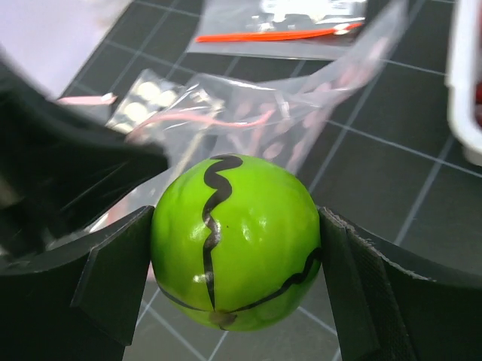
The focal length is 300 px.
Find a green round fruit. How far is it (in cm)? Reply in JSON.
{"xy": [236, 244], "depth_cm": 10.7}
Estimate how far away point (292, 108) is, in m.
0.39
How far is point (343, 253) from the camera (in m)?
0.11
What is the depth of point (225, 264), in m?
0.11
